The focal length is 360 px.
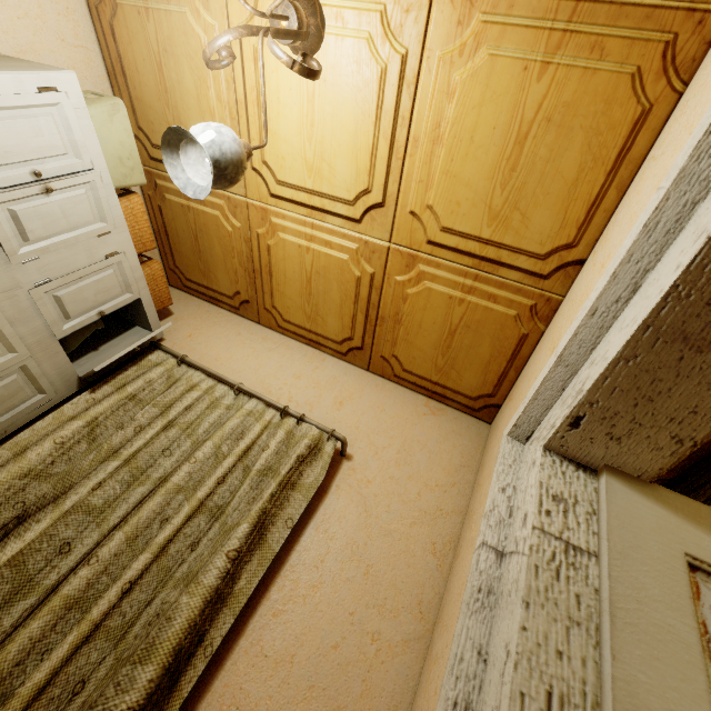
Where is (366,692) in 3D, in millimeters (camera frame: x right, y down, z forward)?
(34, 1072, 1130)

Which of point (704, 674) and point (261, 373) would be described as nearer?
point (704, 674)

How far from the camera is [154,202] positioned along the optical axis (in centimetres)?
223

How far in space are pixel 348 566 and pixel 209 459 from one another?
74cm

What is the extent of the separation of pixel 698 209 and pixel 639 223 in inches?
3.7

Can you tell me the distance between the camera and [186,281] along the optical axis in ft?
8.36

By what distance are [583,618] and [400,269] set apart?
1.39 metres

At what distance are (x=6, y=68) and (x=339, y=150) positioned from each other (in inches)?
46.5

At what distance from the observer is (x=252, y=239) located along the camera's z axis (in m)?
2.02

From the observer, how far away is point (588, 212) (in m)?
1.23

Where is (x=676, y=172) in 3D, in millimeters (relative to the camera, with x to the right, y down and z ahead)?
(540, -308, 599)

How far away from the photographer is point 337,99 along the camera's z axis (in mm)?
1397

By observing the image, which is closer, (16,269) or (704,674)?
(704,674)

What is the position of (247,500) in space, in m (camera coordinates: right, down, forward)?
(-0.43, 0.58, 1.41)

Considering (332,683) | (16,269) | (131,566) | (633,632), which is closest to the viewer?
(633,632)

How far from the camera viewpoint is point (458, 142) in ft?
4.24

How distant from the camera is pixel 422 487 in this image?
1.67 metres

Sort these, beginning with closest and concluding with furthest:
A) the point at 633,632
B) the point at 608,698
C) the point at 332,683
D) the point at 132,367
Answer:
1. the point at 608,698
2. the point at 633,632
3. the point at 332,683
4. the point at 132,367

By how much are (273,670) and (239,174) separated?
63.9 inches

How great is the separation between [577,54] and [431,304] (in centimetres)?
98

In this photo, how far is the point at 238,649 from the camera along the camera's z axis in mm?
1178

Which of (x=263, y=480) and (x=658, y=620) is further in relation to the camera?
(x=263, y=480)

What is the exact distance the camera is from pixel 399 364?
6.73 feet
